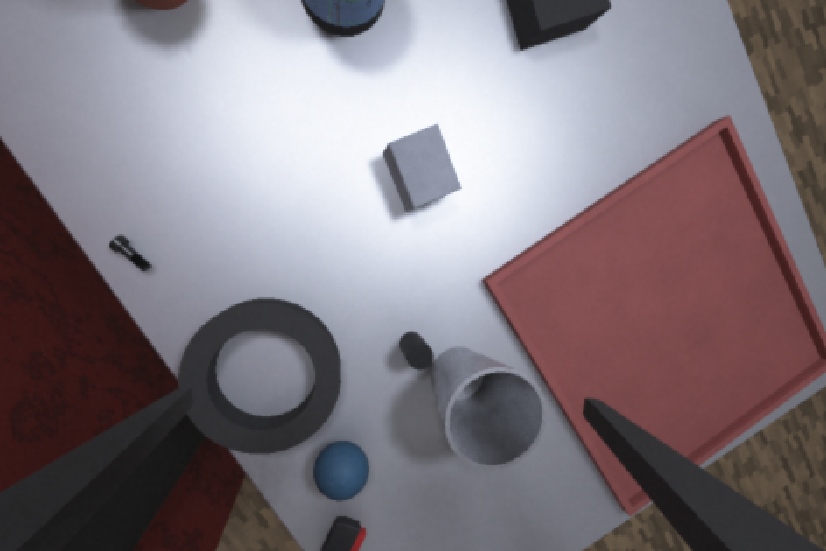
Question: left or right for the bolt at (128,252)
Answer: My answer: left.

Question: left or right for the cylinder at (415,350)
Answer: My answer: right.

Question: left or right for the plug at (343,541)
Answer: My answer: left.

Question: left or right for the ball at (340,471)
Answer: My answer: left.

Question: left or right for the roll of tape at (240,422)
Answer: My answer: left.

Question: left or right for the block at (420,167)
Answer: My answer: right.

